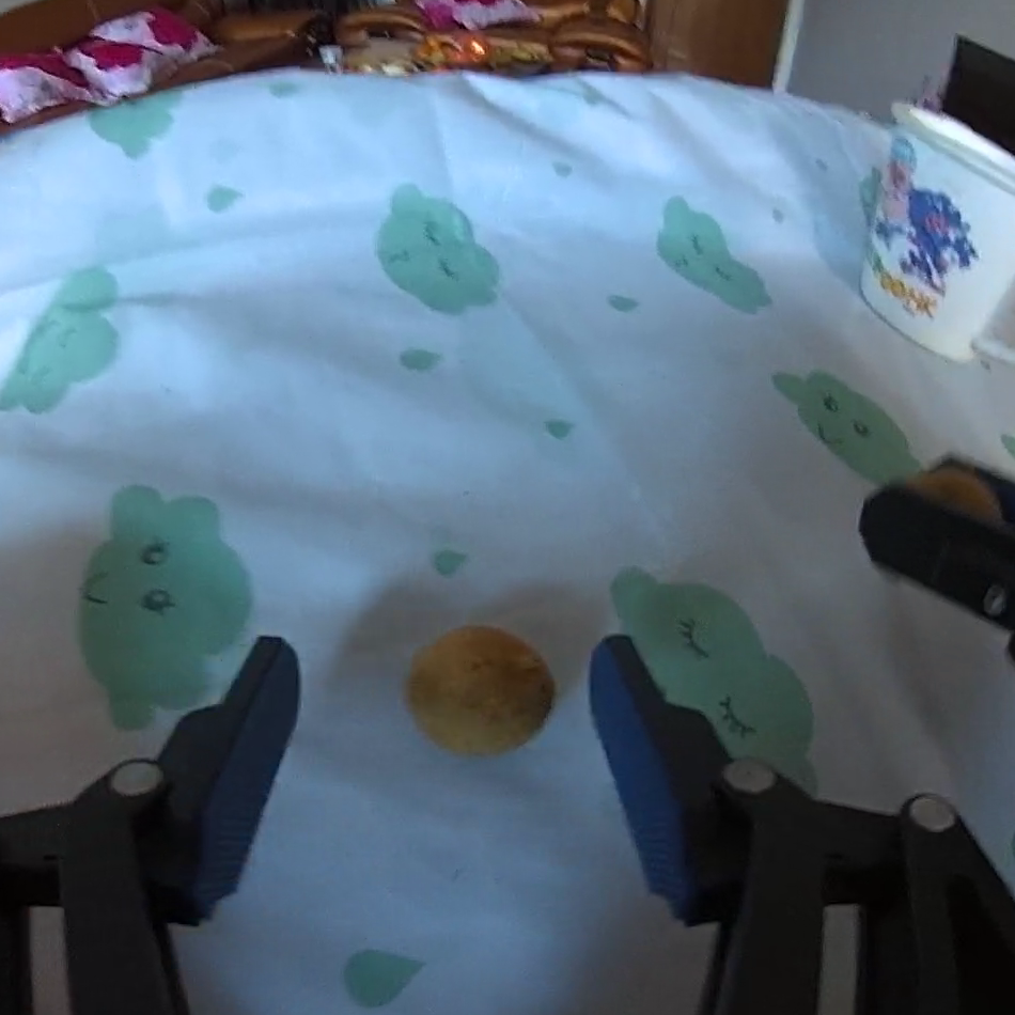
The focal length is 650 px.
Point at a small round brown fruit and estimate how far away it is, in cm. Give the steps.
Pixel: (482, 692)
Opposite edges: (421, 730), (537, 653)
Size in the image = sqrt((537 - 421)^2 + (730 - 653)^2) = 139 px
True size ≈ 2.6 cm
Distance = focal length * true size / size in the image = 650 * 2.6 / 139 = 12.2 cm
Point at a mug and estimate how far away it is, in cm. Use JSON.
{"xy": [963, 220], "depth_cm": 18.7}
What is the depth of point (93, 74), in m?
1.75
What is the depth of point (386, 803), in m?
0.12
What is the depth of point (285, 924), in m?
0.10
